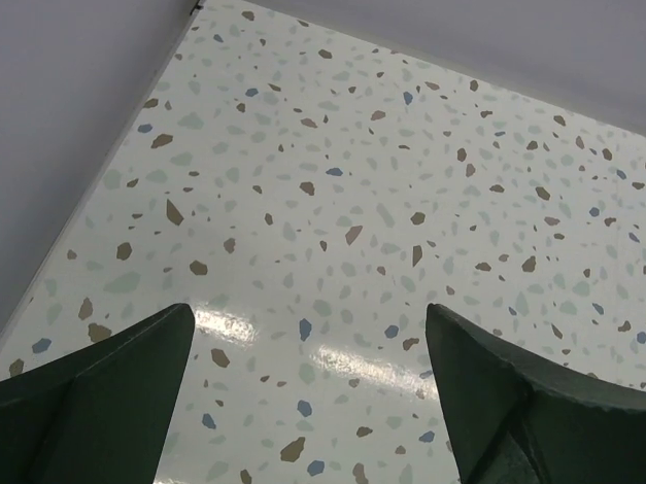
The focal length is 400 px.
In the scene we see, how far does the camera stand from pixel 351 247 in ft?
1.43

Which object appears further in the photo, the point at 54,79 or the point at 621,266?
the point at 621,266

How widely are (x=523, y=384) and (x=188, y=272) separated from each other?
1.215 feet

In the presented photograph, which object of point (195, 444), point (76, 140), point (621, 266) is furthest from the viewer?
point (621, 266)

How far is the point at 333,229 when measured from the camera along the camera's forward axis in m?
0.44

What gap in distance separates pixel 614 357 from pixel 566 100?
0.35 metres

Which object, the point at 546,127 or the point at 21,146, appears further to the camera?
the point at 546,127

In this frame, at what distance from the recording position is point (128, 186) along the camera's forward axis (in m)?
0.43

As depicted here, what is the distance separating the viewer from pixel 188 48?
50.4 centimetres

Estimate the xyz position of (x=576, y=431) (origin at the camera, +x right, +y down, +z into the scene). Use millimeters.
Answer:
(39, 29, 59)

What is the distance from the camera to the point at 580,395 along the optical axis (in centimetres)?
6.8

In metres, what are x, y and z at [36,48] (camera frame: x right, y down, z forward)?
(-0.242, -0.163, 0.342)

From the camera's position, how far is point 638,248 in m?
0.49

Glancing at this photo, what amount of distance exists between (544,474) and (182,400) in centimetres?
35.1

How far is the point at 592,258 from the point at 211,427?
18.20 inches

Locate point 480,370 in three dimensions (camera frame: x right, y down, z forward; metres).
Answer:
(0.038, 0.031, 0.096)

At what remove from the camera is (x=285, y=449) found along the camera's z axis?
14.07 inches

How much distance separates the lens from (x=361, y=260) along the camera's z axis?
1.418 ft

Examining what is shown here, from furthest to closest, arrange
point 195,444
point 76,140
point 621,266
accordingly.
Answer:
1. point 621,266
2. point 76,140
3. point 195,444

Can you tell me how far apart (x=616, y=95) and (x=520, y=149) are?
0.592ft

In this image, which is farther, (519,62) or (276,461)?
(519,62)

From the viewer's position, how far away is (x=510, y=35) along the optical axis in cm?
52.3

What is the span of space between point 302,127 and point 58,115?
0.25 m
